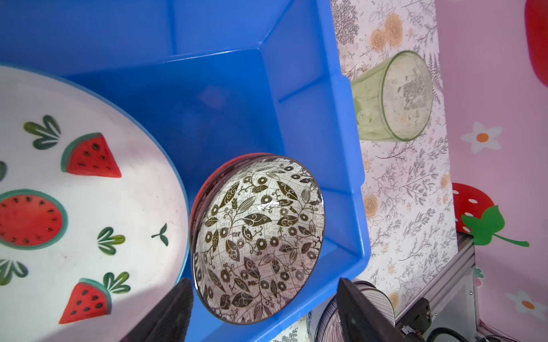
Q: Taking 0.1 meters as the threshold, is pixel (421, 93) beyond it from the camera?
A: yes
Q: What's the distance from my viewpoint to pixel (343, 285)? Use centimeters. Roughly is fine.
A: 9 centimeters
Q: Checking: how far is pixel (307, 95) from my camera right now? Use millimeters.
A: 176 millimeters
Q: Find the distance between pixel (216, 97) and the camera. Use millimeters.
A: 203 millimeters
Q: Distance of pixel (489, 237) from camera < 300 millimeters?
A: no
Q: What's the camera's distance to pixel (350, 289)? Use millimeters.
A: 82 millimeters
